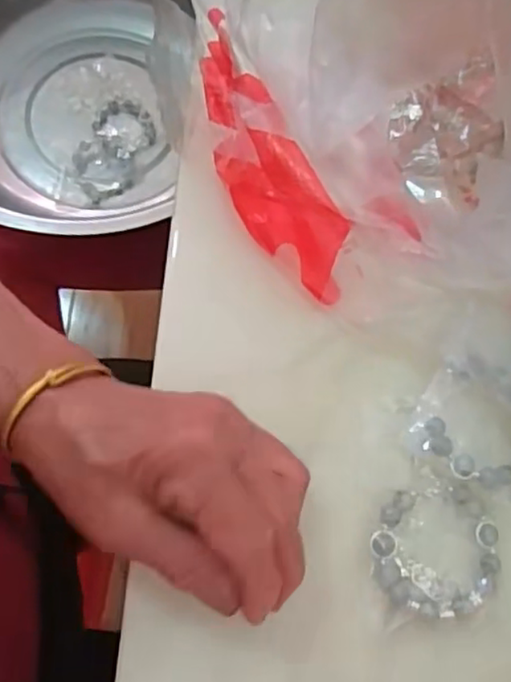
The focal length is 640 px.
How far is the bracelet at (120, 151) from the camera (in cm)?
66.5
